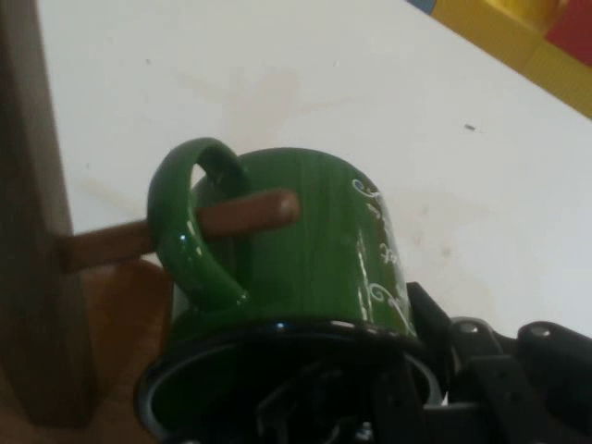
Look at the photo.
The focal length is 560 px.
- the wooden peg near <246, 215> distance from lens: 13 centimeters.
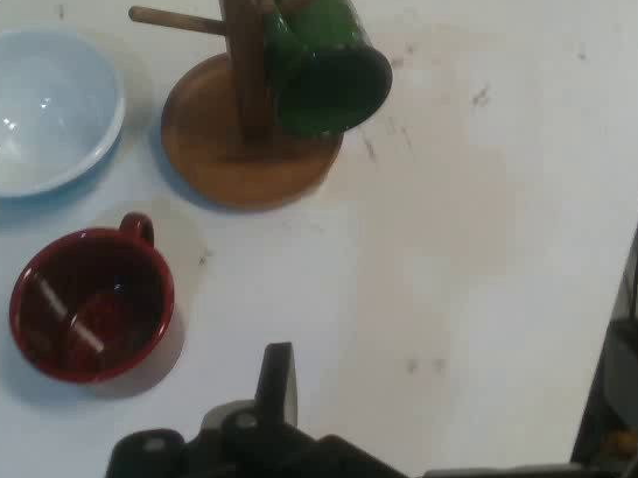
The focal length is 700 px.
- pixel <387, 176> distance from lens: 58 centimeters.
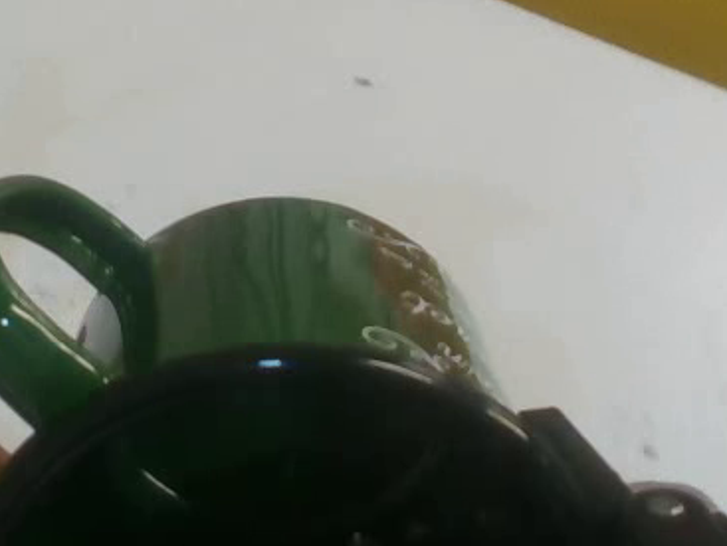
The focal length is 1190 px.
- pixel <123, 129> distance from lens: 53 centimeters.
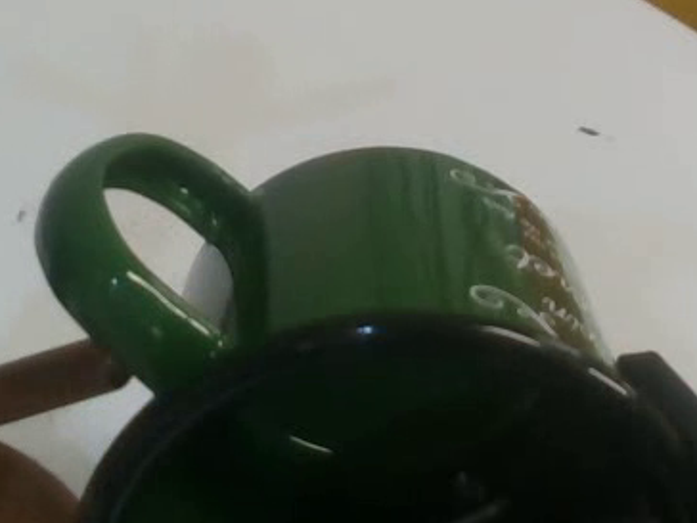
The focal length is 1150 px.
- pixel <66, 35> distance from lens: 45 centimeters.
